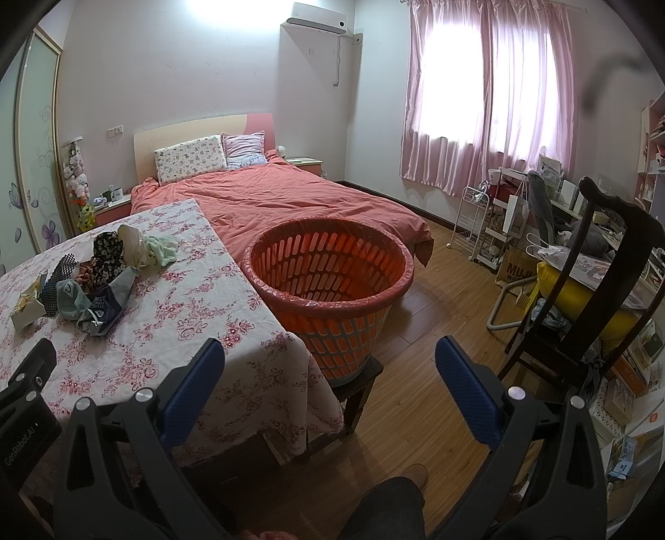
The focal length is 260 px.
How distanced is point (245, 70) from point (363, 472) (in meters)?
3.24

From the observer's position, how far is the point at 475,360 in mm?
1078

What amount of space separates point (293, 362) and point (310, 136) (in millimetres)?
3146

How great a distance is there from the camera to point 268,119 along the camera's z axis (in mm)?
2352

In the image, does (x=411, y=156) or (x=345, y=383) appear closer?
(x=345, y=383)

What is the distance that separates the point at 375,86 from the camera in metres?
2.50

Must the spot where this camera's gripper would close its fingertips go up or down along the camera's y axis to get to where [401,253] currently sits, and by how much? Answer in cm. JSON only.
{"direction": "up", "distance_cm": 6.8}

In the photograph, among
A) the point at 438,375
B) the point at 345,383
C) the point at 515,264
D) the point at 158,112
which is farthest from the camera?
the point at 158,112

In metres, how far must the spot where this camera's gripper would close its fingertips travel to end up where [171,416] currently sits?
0.09

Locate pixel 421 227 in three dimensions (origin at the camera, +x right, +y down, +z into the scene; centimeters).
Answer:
(47.9, -23.4, 128.9)

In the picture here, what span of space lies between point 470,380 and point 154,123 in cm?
278.1

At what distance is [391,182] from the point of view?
288.8 cm

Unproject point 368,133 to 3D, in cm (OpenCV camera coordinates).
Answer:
(47.7, -174.4, 286.9)

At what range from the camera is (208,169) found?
79.24 inches

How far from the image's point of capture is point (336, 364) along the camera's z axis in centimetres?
41.5

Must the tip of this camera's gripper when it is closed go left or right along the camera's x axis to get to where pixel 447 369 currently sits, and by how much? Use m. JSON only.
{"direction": "right", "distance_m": 0.048}

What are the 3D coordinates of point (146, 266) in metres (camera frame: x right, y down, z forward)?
(-0.295, -0.009, 0.332)

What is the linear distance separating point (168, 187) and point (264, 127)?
4.088ft

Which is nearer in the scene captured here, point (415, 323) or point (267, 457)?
point (267, 457)

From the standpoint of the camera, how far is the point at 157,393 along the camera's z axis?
0.205 ft

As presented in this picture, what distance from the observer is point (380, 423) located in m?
0.84

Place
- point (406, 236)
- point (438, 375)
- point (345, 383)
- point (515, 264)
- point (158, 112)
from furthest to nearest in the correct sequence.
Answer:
point (158, 112) > point (515, 264) > point (406, 236) > point (438, 375) > point (345, 383)

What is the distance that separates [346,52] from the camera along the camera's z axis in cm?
244.7

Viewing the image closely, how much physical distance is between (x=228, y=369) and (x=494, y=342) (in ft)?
4.64

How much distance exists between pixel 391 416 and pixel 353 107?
3.41 meters

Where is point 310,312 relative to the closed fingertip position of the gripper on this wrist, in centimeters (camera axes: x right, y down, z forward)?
(-2.5, 1.2, 17.3)

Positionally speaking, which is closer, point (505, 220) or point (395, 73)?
point (505, 220)
